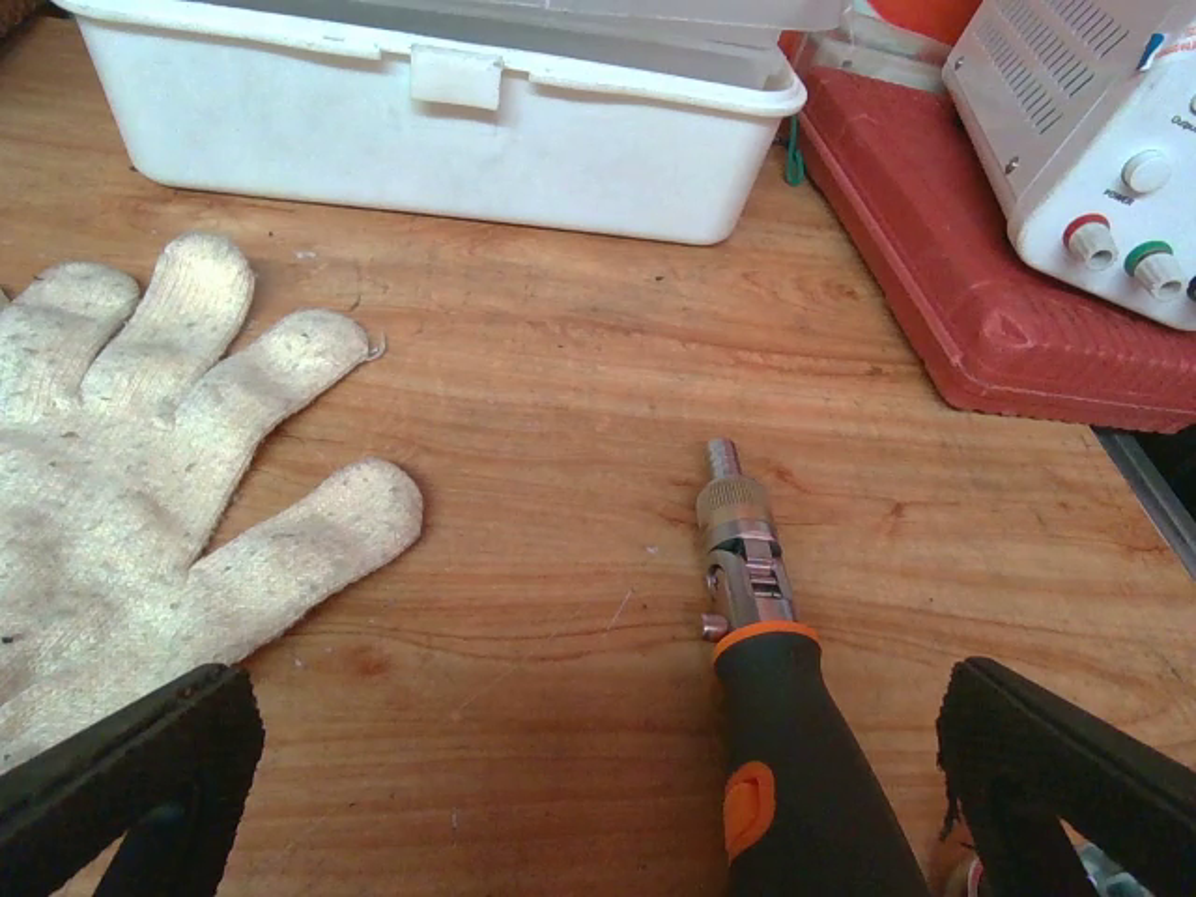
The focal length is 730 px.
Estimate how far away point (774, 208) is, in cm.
36.4
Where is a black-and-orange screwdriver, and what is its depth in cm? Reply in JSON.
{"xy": [811, 830], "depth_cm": 13.5}
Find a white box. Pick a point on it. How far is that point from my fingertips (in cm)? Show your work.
Where the fingertips would meet: at (598, 695), depth ≈ 9.6 cm
White box: at (234, 101), depth ≈ 25.8 cm
Forward = object depth - fingertip depth = 25.8 - 9.6 = 16.2 cm
Right of the fingertips ≈ -12.9 cm
Down from the fingertips ≈ -15.6 cm
Distance = √(forward² + right² + down²) = √(16.2² + (-12.9)² + (-15.6)²) = 25.9 cm
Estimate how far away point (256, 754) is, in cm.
9.7
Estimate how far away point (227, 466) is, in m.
0.198
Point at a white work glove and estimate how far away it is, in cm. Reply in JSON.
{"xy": [131, 438], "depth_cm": 20.0}
